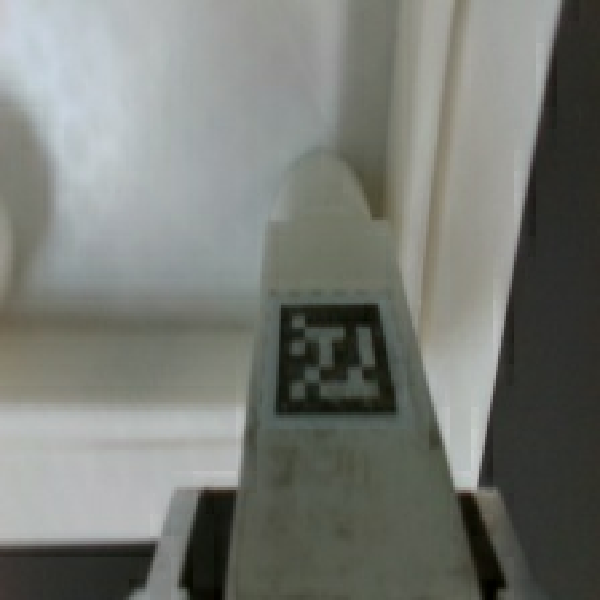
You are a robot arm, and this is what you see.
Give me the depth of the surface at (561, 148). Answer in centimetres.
The depth is 13.3 centimetres.
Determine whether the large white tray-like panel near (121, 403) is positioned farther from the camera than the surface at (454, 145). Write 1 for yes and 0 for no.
1
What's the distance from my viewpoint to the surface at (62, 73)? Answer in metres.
Depth: 0.123 metres.
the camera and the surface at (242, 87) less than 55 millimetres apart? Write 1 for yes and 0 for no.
0
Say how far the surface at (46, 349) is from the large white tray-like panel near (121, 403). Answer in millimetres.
roughly 32 millimetres
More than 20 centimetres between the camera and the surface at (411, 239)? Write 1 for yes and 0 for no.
0
